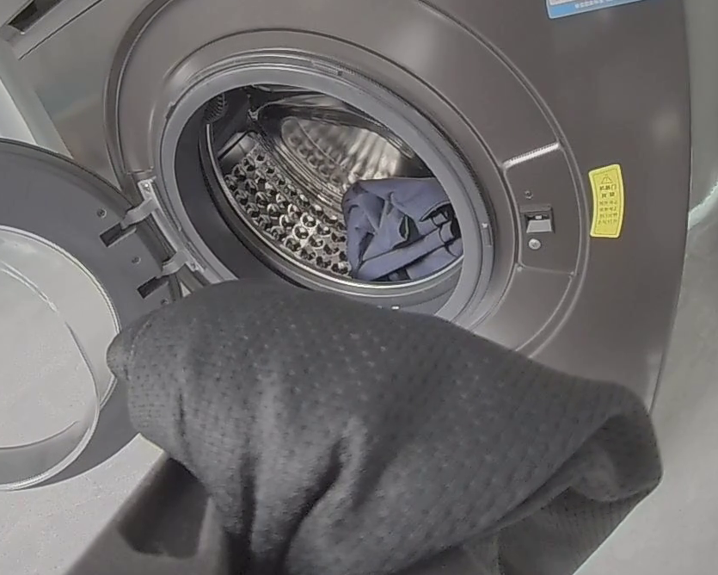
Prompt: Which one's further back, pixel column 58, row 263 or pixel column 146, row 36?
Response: pixel column 58, row 263

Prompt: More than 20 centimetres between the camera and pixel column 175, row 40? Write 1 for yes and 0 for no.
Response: 1

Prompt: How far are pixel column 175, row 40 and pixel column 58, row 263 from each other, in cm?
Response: 27.2 centimetres

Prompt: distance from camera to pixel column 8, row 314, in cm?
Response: 39.3 centimetres

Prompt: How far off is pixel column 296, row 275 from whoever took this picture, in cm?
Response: 55.0 centimetres

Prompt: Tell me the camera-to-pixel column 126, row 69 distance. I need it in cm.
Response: 32.8 centimetres

